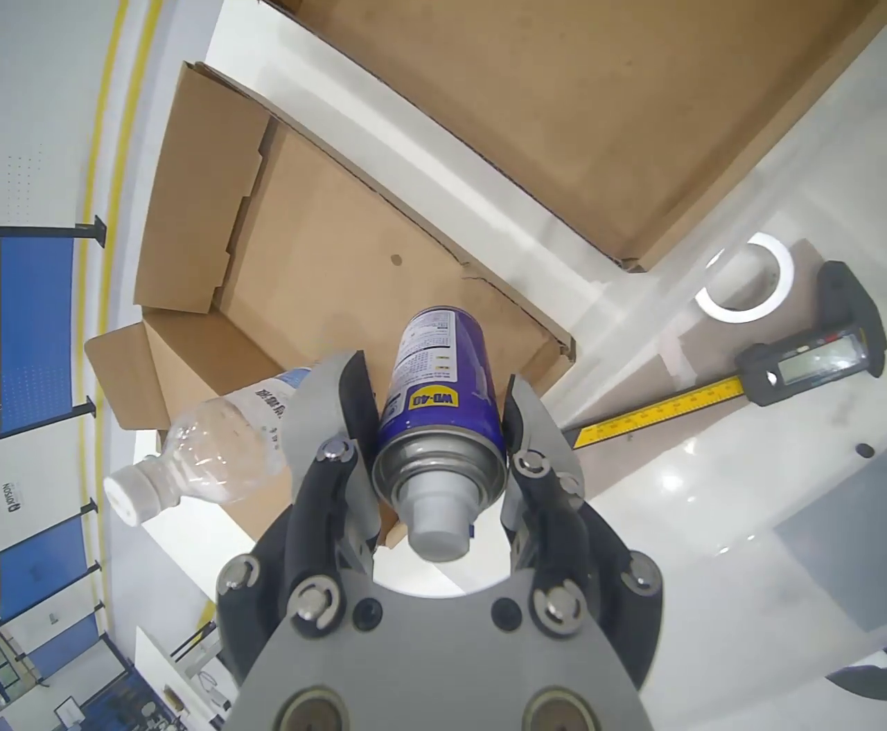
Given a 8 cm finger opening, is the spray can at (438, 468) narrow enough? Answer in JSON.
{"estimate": true}

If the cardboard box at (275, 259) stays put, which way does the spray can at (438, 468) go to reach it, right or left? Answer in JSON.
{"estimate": "left"}

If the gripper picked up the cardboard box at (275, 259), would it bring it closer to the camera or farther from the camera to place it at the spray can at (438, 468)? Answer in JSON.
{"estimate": "closer"}

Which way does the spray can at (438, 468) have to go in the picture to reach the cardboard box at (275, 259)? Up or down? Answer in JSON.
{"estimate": "up"}

